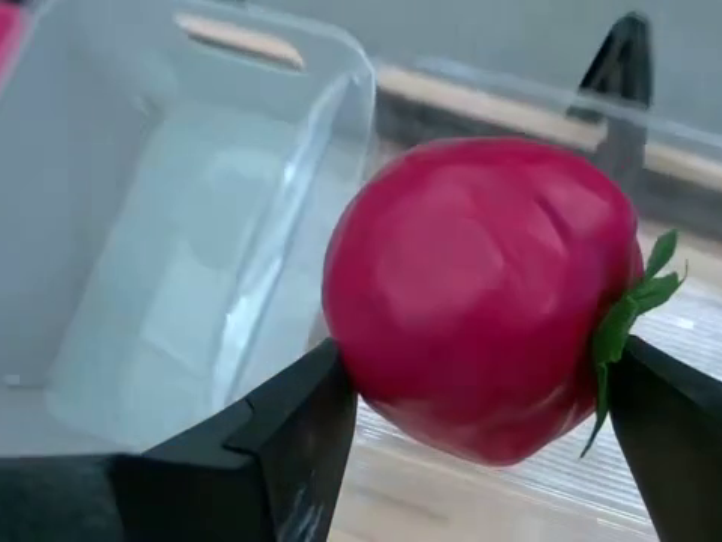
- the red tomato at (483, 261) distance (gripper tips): 3.7 cm
